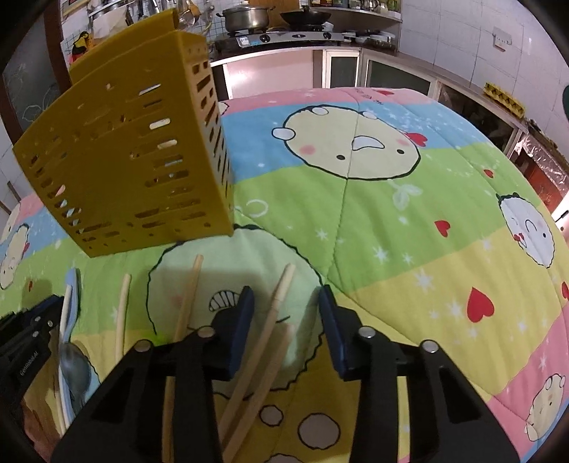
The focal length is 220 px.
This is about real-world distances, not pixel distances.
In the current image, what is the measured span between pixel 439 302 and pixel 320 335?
0.253 ft

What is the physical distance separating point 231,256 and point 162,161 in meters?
0.074

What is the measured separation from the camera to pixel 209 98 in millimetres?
115

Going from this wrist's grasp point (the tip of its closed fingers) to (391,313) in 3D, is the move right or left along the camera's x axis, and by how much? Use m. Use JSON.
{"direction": "right", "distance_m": 0.060}

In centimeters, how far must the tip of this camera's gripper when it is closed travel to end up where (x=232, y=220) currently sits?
6.3

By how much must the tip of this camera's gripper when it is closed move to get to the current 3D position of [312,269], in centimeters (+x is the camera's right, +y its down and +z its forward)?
(1.5, -1.5, 0.3)

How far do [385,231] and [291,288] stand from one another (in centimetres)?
7.4

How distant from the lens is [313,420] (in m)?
0.081

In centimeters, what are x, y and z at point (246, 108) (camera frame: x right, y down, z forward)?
(-5.2, -16.6, 25.5)

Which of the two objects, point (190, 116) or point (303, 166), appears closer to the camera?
point (190, 116)

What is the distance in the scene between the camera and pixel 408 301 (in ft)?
0.367

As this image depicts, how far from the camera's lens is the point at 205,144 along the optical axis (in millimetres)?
101

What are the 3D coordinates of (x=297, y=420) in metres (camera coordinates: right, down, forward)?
(0.006, 0.096, 0.082)

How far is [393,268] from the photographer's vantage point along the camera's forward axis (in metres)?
0.125

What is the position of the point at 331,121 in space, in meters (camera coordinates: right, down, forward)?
(0.052, -0.127, 0.223)

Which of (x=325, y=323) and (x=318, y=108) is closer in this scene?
(x=325, y=323)

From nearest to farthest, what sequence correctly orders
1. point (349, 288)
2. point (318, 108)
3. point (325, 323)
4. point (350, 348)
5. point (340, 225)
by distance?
1. point (350, 348)
2. point (325, 323)
3. point (349, 288)
4. point (340, 225)
5. point (318, 108)

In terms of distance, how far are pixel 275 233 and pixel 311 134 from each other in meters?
0.126

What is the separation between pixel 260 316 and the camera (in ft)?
0.383

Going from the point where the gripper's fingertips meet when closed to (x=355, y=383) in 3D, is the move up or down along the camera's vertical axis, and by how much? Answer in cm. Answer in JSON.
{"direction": "down", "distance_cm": 4.2}

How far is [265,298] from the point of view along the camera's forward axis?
0.123 meters

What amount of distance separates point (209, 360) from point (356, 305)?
0.278ft

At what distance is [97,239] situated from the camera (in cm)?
13.1

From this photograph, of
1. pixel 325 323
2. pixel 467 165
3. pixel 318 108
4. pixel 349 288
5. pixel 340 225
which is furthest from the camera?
pixel 318 108

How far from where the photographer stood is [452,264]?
118 mm

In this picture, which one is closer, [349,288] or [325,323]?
[325,323]

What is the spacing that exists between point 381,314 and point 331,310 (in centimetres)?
3.9
